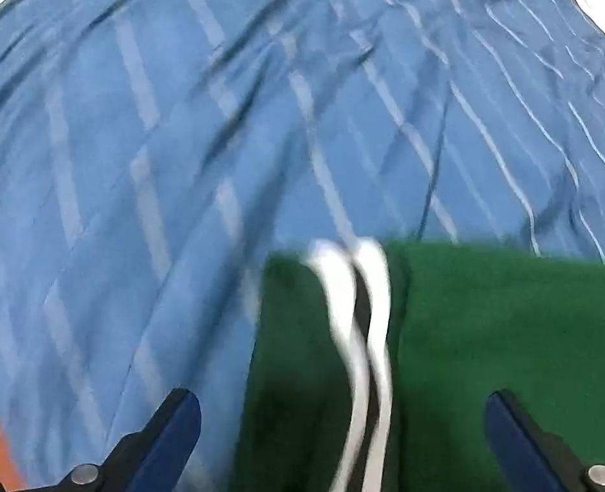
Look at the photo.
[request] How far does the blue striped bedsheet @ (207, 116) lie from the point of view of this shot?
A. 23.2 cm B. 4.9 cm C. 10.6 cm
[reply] A
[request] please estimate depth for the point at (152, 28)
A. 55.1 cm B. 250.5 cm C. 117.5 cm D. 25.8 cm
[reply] D
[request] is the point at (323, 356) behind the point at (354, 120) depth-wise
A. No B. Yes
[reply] A
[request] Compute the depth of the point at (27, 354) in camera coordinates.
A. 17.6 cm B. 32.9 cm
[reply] A
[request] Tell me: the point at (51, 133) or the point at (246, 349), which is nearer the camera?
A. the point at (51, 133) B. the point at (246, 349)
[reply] B
